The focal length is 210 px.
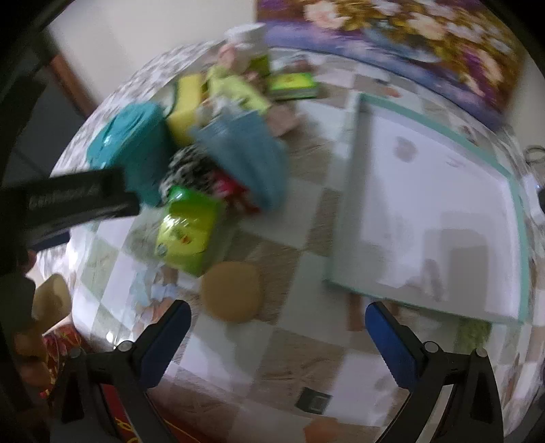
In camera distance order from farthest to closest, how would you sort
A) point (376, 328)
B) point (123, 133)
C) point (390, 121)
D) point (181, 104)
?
1. point (390, 121)
2. point (181, 104)
3. point (123, 133)
4. point (376, 328)

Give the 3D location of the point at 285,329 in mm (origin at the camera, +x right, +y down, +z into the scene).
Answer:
(7, 70, 153)

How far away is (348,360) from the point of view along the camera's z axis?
0.14 metres

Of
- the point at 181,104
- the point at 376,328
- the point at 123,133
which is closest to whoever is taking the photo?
the point at 376,328

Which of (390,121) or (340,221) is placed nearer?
(340,221)

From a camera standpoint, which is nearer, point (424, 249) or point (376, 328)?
point (376, 328)

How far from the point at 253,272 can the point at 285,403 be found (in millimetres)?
114

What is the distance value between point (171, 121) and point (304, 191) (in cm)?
13.7

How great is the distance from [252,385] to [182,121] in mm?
224

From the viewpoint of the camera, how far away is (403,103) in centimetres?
22.7

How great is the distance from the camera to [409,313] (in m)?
0.15

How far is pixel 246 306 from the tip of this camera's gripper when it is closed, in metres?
0.03

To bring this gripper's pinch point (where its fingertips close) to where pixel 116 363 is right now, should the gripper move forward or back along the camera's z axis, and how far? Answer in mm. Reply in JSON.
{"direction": "back", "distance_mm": 81}

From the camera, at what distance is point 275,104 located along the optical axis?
232 millimetres

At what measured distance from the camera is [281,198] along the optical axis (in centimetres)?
17.2

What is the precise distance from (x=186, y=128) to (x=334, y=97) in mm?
208

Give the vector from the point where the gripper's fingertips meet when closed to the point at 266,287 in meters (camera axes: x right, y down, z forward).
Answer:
(-0.009, 0.001, 0.036)

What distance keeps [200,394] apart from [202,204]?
15.9 cm

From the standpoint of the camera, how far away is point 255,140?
0.13 metres

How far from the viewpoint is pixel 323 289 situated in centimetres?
16.2

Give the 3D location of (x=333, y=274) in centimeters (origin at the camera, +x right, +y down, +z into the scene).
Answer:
(4.6, 2.7, 16.3)

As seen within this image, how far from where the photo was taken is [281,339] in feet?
0.49

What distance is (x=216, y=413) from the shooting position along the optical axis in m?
0.13

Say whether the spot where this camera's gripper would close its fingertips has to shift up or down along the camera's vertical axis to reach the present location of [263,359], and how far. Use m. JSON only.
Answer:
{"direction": "down", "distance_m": 0.057}

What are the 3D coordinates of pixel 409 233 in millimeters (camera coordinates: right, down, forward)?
(125, -6, 168)

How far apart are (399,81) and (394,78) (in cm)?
1.2

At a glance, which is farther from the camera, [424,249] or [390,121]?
[390,121]
